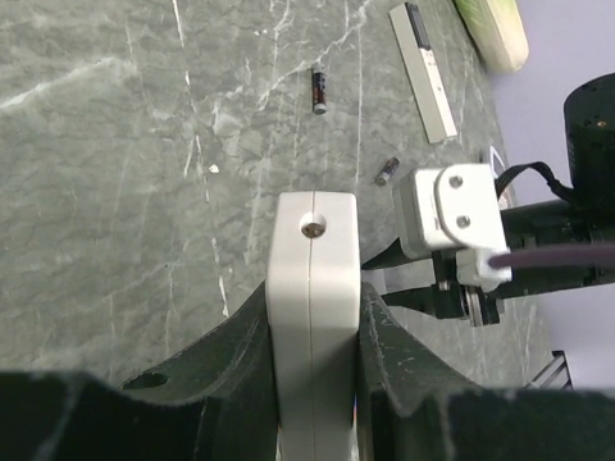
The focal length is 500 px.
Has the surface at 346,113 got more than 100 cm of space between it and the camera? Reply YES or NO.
NO
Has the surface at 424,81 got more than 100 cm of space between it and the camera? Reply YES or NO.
NO
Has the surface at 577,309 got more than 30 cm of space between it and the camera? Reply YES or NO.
YES
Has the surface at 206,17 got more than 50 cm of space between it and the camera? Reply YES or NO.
NO
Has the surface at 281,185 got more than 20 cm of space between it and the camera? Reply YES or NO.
YES
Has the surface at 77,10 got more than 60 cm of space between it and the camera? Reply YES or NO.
NO
